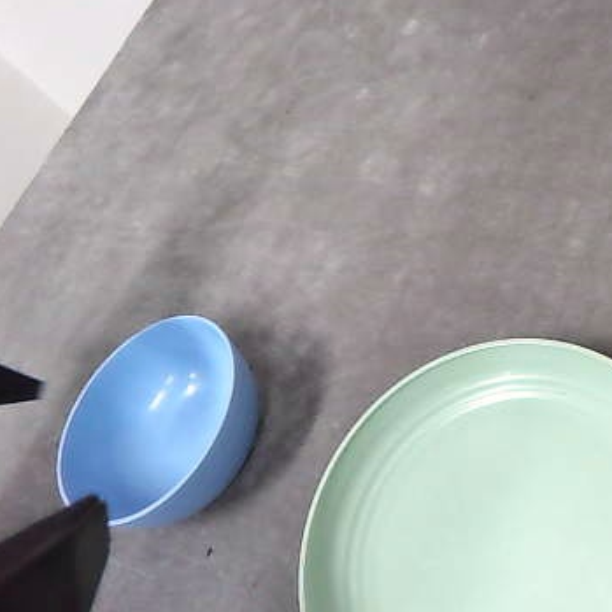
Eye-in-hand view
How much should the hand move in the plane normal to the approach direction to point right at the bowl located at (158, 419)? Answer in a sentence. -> It's 15.9 centimetres to the left and 17.5 centimetres down.
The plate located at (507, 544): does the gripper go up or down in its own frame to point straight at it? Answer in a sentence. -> You'd move down.
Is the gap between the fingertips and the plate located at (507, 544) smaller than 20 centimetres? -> no
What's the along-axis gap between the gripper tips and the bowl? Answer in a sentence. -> The bowl is 36.5 centimetres ahead.
